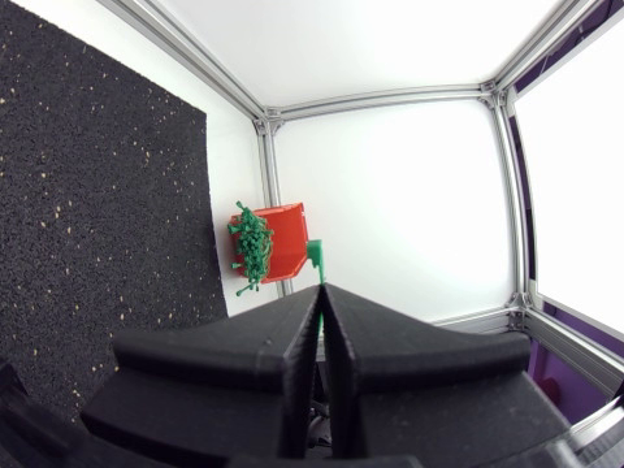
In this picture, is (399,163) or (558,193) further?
(399,163)

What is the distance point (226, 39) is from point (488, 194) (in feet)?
2.70

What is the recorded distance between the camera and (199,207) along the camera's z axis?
0.47 metres

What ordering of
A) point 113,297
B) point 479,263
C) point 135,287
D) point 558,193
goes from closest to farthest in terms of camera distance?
point 113,297 → point 135,287 → point 558,193 → point 479,263

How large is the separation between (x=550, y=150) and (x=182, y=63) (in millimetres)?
863

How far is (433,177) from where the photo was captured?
2.670 ft

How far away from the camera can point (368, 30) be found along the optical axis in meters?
0.48

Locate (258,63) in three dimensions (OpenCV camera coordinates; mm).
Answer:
(-123, -376, 567)

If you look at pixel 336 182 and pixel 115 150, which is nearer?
pixel 115 150

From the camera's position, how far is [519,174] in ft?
2.43

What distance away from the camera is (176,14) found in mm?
341

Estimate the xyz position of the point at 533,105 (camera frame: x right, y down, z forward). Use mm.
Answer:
(596, -332, 569)

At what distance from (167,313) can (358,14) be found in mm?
579

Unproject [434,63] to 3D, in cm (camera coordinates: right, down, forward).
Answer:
(31.6, -43.6, 61.8)

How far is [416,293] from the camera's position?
0.85 m

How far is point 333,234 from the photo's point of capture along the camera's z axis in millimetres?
876

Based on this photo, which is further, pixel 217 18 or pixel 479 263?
pixel 479 263

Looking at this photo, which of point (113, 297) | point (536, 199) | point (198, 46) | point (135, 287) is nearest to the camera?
point (113, 297)

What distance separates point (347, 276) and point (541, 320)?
1.993 feet

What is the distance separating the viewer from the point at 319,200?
2.875 feet

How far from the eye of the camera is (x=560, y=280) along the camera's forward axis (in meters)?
0.57

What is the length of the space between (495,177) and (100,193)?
3.172 feet

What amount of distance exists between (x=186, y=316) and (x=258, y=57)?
524mm
